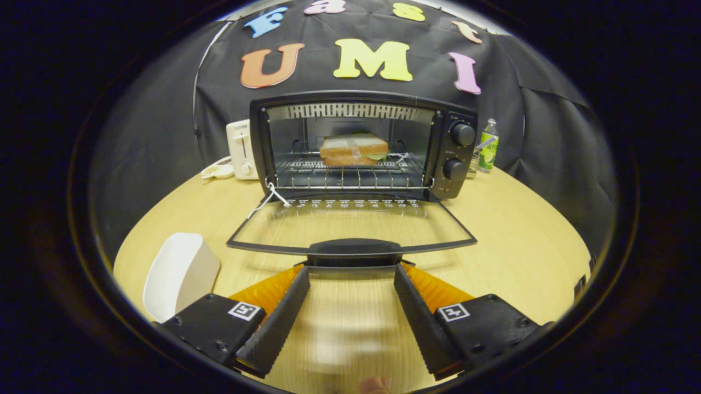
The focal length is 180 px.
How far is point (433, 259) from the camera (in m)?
0.195
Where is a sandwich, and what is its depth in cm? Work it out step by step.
Location: (353, 149)
Edges: (320, 150), (388, 148)
Size in the image = √((388 - 320)² + (150 - 148)²) = 68 px
Physical size ≈ 10.1 cm
Depth = focal length × physical size / size in the image = 180 × 10.1 / 68 = 26.7 cm
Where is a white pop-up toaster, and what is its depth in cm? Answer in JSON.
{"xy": [241, 149], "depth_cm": 31.3}
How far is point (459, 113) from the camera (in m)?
0.193
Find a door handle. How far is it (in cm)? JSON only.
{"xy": [354, 252], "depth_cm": 14.7}
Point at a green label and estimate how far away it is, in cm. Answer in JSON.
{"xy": [490, 150], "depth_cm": 42.8}
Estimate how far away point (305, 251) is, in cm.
14.7
